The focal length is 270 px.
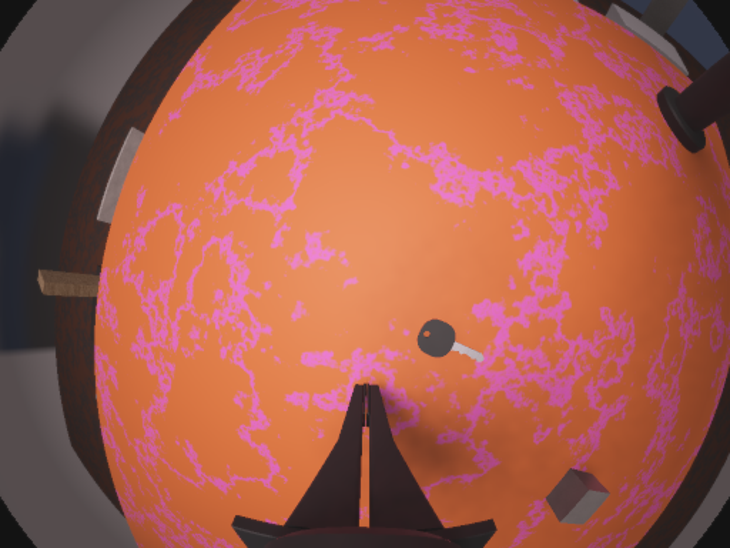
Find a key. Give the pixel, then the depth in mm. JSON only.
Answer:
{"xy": [442, 341], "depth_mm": 157}

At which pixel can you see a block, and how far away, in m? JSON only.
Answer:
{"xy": [568, 488], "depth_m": 0.115}

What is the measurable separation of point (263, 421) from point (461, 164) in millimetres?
243

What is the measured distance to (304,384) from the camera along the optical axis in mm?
174

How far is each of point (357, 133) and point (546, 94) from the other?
0.174 metres

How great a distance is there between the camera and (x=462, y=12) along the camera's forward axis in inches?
6.93

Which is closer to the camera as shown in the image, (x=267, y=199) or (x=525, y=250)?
(x=525, y=250)

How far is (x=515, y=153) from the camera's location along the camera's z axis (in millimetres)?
160

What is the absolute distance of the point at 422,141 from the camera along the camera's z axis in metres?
0.173

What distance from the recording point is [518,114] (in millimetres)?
160

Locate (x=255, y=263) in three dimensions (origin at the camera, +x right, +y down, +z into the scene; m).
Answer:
(-0.082, -0.008, 0.188)

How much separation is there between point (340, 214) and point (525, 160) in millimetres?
143

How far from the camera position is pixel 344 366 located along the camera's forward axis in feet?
0.558

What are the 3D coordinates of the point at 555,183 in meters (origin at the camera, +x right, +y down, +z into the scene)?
(0.140, -0.066, 0.152)

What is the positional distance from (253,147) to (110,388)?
1.232 feet

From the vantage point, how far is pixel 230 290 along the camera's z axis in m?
0.191

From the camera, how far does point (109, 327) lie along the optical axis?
22.7cm

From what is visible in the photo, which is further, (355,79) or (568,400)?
(355,79)
